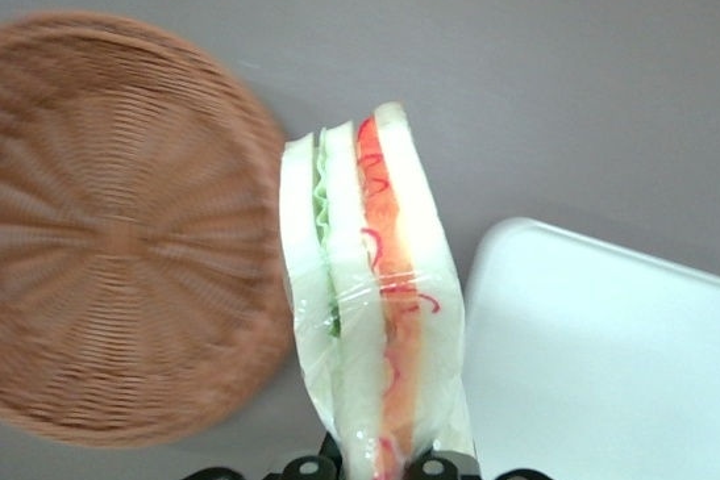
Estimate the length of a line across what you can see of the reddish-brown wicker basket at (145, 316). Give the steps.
Actual size: about 28.1 cm
Edge pixels: (146, 25), (146, 443)
Apparent size = 443 - 25 = 418 px
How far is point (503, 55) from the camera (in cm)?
38.0
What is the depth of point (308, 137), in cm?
18.8
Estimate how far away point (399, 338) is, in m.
0.138
